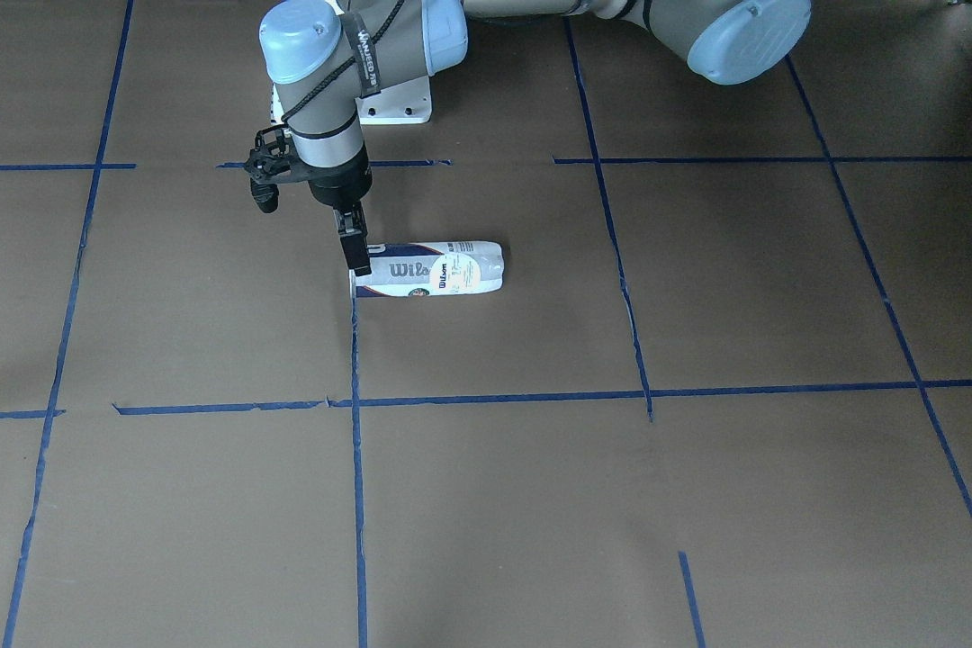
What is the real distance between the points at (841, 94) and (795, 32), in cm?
55.2
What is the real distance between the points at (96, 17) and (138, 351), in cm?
65.7
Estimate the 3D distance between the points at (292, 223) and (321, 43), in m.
0.403
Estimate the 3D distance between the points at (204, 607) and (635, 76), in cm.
107.8
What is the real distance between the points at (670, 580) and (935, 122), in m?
0.964
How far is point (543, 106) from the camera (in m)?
1.062
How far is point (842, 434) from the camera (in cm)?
84.3
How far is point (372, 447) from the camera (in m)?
0.812
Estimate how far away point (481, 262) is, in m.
0.854
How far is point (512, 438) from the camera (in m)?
0.823
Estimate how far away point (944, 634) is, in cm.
74.8
